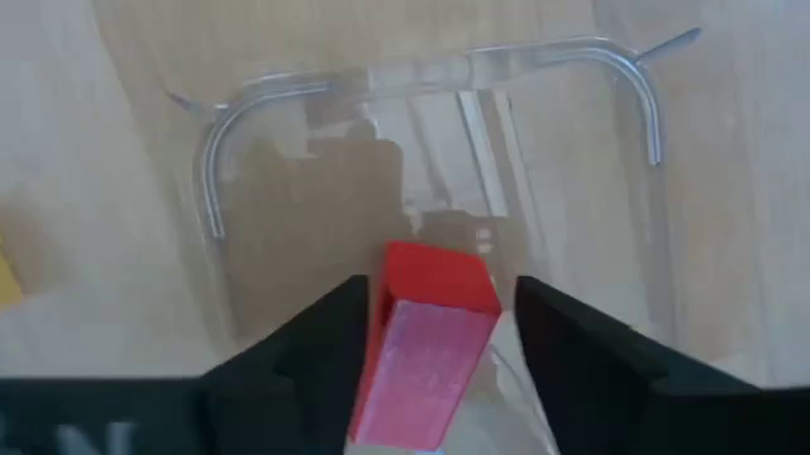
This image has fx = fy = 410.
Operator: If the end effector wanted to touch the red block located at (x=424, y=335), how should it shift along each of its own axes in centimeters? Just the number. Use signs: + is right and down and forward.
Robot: [-0.5, 0.4, -1.4]
